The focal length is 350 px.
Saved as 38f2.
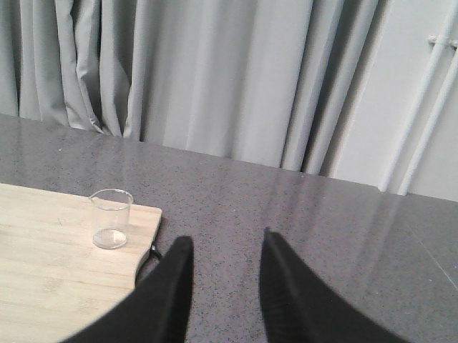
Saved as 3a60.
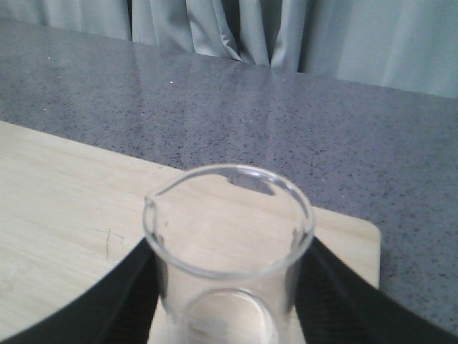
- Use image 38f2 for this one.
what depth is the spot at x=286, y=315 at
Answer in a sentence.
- The depth of the spot at x=286, y=315 is 3.3 in.
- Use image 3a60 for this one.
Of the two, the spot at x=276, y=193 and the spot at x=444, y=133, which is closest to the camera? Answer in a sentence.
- Comparing the spot at x=276, y=193 with the spot at x=444, y=133, the nearer to the camera is the spot at x=276, y=193.
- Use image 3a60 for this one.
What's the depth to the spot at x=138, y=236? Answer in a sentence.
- Relative to the camera, the spot at x=138, y=236 sits at a depth of 6.9 in.
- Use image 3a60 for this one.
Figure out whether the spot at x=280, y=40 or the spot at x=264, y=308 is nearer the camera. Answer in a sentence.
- Of the spot at x=264, y=308 and the spot at x=280, y=40, nearest the camera position is the spot at x=264, y=308.
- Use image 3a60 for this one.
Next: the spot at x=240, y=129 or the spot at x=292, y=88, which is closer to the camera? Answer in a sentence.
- Between the spot at x=240, y=129 and the spot at x=292, y=88, the lens is nearest to the spot at x=240, y=129.
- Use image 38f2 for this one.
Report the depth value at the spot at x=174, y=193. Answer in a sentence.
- From where the picture was taken, the spot at x=174, y=193 is about 24.9 in away.
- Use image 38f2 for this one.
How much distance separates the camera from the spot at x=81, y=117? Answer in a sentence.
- The estimated depth of the spot at x=81, y=117 from the camera is 32.3 in.
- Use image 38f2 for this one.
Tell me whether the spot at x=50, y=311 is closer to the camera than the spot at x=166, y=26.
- Yep
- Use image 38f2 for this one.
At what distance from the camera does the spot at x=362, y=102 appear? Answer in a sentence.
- Looking through the camera, the spot at x=362, y=102 is about 30.7 in away.
